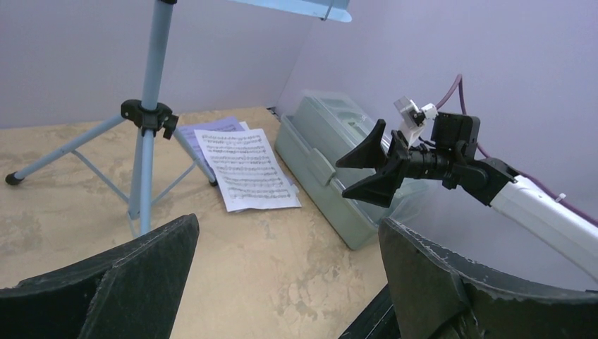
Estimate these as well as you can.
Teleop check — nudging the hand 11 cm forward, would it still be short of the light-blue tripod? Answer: yes
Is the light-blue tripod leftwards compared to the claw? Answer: yes
